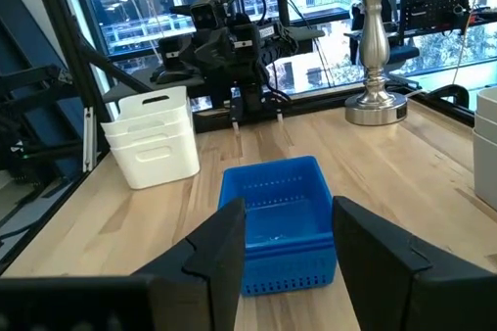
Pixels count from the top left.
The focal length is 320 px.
forward distance from the fingertips along the gripper's pointing direction to the blue basket @ (x=282, y=189) = 27.1 cm
